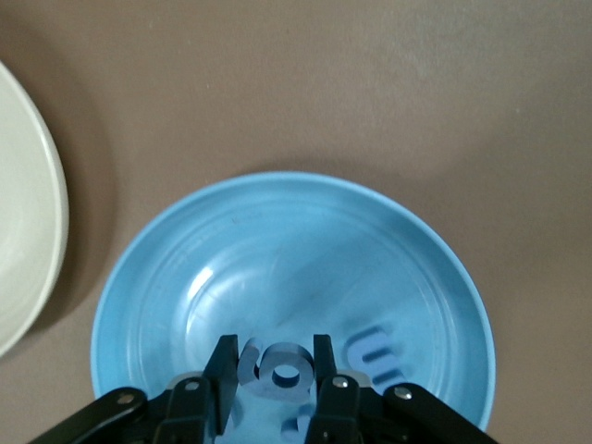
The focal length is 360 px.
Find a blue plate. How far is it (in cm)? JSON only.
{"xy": [270, 256], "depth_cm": 19.1}
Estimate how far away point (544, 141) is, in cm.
17.9
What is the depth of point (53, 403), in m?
0.215
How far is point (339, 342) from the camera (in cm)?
19.5
